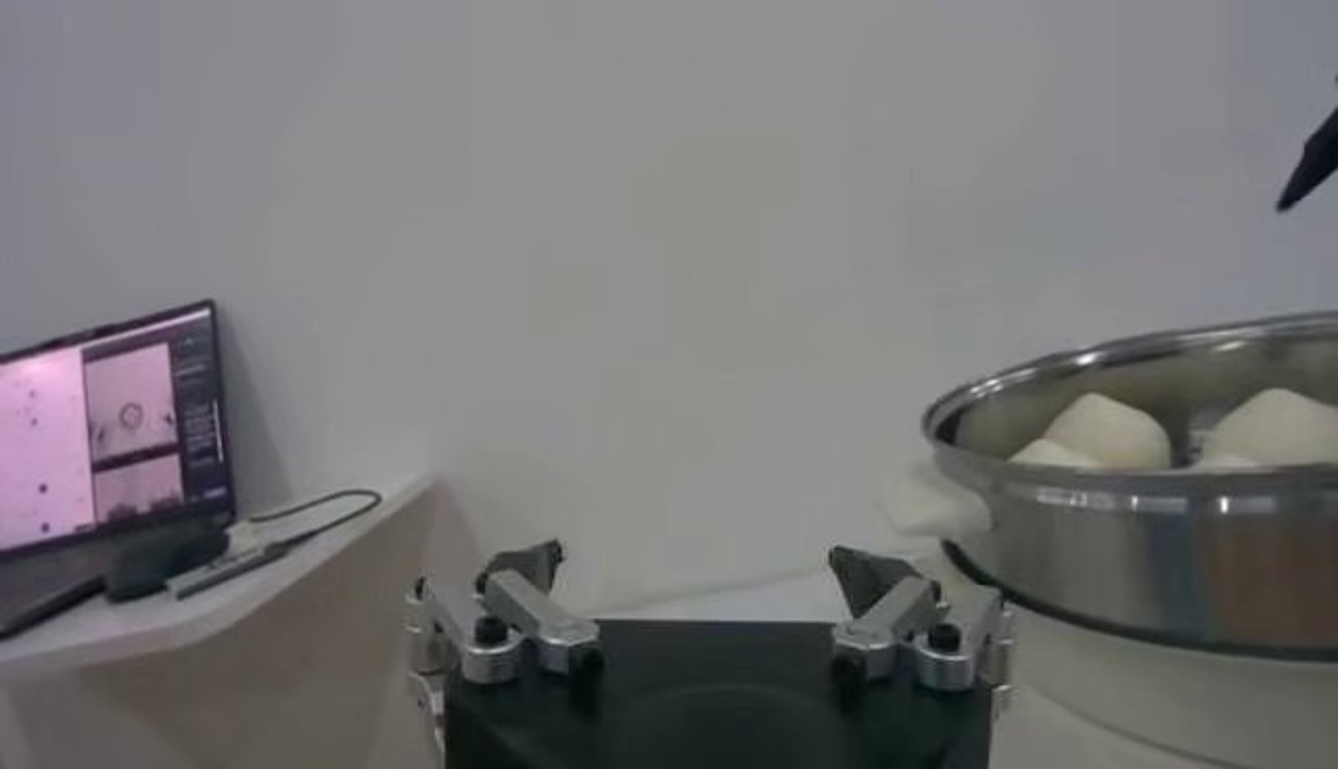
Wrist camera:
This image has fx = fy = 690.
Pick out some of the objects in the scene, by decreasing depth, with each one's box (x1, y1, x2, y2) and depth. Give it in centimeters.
1. laptop: [0, 301, 234, 637]; 80.2 cm
2. black computer mouse: [105, 527, 230, 602]; 55.0 cm
3. silver metal steamer pot: [922, 313, 1338, 660]; 24.8 cm

